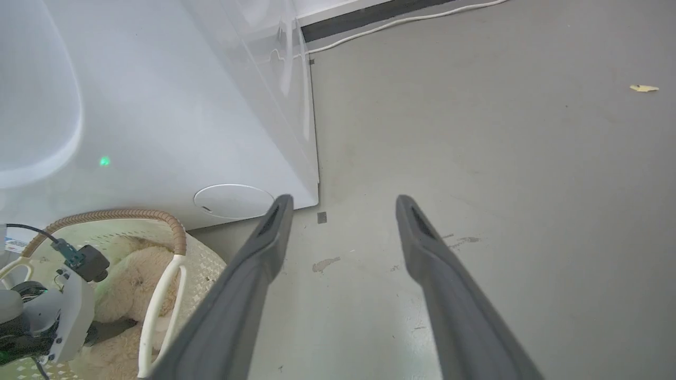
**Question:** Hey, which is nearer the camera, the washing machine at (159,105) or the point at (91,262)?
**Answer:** It's the washing machine at (159,105).

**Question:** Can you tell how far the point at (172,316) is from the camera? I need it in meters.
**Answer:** Estimated at 0.272 meters.

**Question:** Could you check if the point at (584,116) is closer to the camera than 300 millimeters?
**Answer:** No

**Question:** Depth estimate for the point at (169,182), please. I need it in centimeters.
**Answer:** It's roughly 32.3 centimeters from the lens.

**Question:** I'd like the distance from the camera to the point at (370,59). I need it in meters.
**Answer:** That's 0.625 meters.

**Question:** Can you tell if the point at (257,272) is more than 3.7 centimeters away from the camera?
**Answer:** Yes

